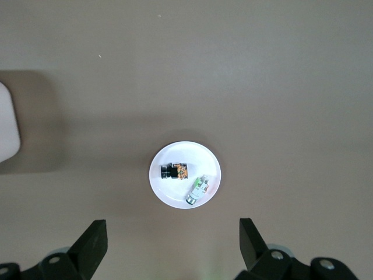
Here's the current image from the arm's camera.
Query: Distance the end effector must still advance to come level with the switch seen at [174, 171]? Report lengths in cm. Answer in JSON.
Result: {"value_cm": 40}
